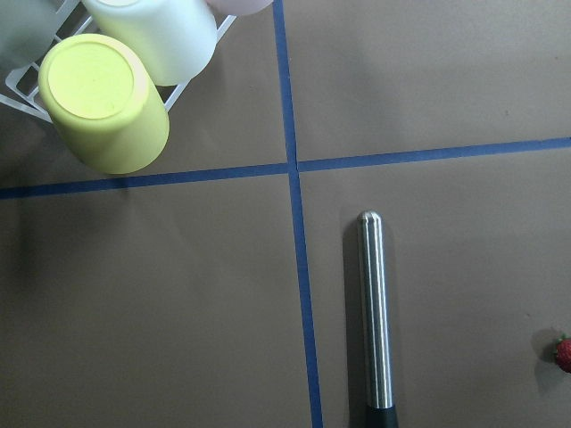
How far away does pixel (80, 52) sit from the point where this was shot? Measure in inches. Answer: 8.8
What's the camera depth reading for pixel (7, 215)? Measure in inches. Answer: 14.8
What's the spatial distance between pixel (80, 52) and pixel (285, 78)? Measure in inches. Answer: 7.8
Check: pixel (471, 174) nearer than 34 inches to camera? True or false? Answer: true
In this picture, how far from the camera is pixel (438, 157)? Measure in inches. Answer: 15.2
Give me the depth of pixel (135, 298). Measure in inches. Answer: 14.9
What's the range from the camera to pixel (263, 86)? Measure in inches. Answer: 15.1
